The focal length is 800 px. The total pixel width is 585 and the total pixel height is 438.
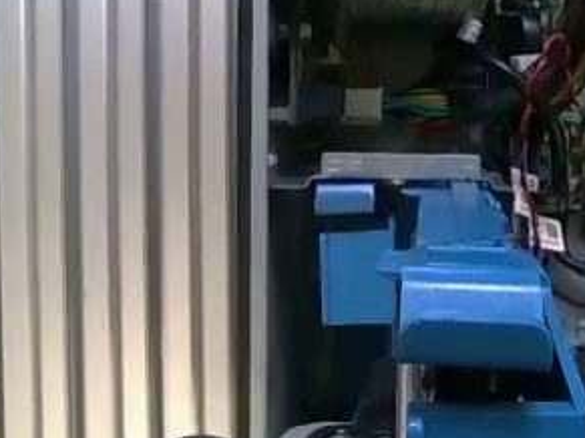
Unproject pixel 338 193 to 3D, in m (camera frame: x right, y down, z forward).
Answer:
(0.013, -0.007, 0.218)

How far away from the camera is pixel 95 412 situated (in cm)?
39.7

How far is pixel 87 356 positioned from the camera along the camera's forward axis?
0.395 metres

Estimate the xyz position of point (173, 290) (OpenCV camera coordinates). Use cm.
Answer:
(-5.5, 3.3, 38.8)

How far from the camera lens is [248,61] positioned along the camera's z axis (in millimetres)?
205

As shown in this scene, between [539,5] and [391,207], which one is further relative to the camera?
[539,5]

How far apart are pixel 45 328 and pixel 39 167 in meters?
0.075

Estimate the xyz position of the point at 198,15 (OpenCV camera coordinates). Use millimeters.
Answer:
(-44, -96, 373)

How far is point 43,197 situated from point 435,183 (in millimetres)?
228

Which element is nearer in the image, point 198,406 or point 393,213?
point 393,213

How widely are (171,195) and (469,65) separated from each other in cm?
15.4

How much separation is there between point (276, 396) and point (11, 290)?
0.184 meters

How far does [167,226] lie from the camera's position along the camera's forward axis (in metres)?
0.385

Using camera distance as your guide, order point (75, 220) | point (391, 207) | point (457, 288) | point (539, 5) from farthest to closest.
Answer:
1. point (75, 220)
2. point (539, 5)
3. point (391, 207)
4. point (457, 288)

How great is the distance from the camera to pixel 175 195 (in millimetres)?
383

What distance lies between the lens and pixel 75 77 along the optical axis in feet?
1.248

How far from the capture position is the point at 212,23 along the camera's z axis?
0.373 m

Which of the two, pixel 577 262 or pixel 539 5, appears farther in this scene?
pixel 577 262

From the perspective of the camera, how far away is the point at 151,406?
0.394m

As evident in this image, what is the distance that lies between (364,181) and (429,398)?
11.3 cm

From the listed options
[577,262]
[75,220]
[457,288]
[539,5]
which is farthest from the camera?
[75,220]

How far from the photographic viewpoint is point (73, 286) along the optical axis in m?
0.393

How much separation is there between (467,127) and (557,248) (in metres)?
0.059
